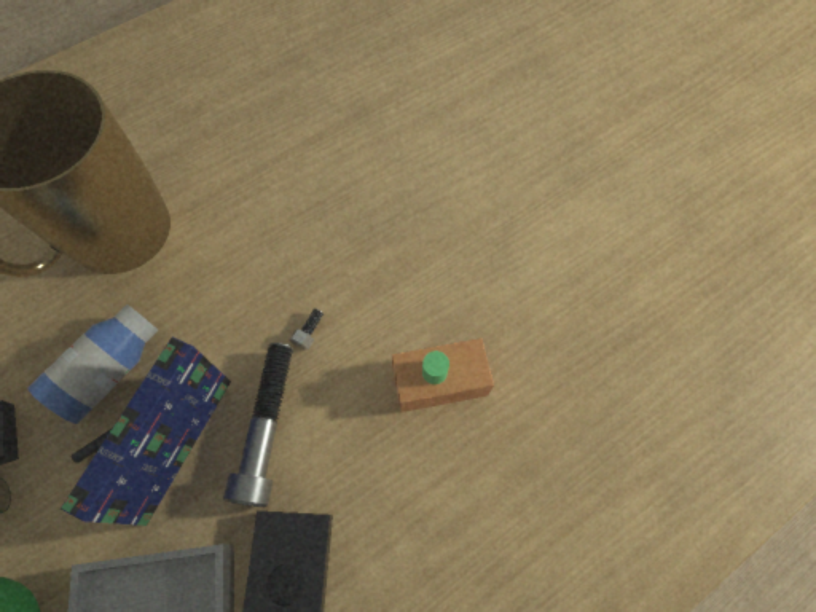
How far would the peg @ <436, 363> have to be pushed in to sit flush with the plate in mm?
22
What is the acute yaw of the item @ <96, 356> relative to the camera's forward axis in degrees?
36
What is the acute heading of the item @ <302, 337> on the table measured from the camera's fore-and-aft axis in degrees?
26
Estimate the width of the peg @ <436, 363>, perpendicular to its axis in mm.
18
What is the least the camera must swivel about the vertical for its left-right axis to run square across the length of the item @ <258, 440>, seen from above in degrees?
7
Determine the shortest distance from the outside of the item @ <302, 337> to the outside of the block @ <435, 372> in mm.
64
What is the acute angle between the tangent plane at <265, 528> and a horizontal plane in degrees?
0
